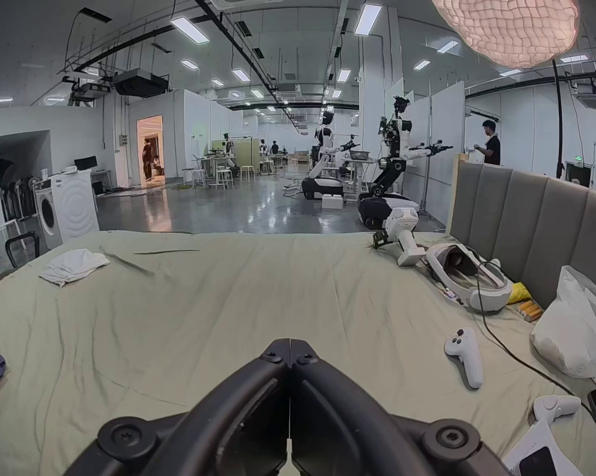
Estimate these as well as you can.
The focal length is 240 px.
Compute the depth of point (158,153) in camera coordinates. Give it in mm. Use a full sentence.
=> Seen from the camera, point (158,153) lies at a depth of 6208 mm.
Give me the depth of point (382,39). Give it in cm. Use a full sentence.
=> Relative to the camera, point (382,39) sits at a depth of 427.4 cm.
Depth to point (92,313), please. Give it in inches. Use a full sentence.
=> Point (92,313) is at a depth of 16.3 in.
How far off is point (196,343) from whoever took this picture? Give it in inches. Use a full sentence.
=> Point (196,343) has a depth from the camera of 15.4 in.
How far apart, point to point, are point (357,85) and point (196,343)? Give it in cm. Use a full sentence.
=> The real-world distance between point (357,85) and point (196,343) is approximately 758.6 cm.
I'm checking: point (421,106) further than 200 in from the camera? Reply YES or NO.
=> NO
